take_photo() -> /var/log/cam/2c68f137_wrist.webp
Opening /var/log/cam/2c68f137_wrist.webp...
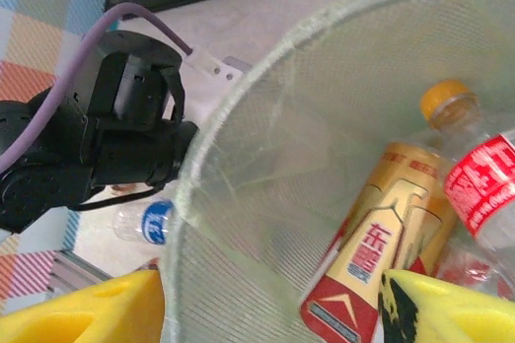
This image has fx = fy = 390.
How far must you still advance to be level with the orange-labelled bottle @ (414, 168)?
Along where the gripper points, the separation between its tips and the orange-labelled bottle @ (414, 168) is 0.144 metres.
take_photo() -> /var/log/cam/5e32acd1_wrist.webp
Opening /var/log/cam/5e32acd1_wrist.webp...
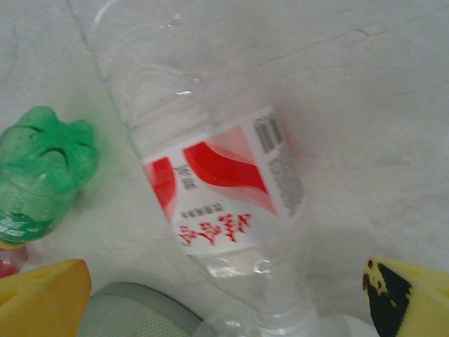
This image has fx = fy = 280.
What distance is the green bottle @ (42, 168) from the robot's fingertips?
Measured at the fingertips, my distance to the green bottle @ (42, 168) is 0.155 metres.
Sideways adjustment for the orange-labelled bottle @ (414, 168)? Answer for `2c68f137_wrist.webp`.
The side offset from the fingertips to the orange-labelled bottle @ (414, 168) works out to 0.093 metres right.
